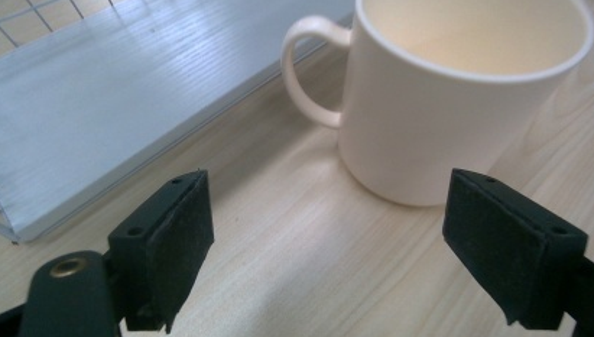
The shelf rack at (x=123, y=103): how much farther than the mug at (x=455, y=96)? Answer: ~100 mm
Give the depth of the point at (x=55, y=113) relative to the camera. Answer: ~198 mm
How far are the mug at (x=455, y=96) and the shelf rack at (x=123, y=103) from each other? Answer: ~192 mm
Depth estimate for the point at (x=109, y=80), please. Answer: ~213 mm
